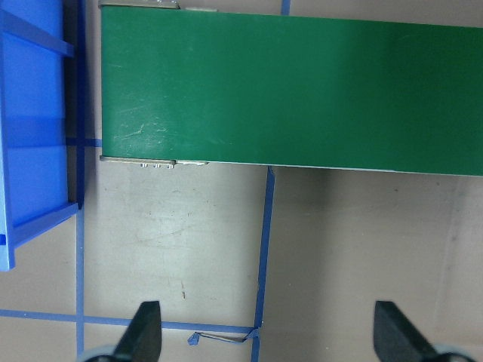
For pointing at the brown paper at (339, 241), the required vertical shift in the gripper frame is down.
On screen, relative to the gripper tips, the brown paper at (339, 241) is higher.
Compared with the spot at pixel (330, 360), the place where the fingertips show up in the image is higher.
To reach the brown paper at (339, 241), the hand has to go right.
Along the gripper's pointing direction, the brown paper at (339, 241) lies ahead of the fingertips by 29.2 cm.
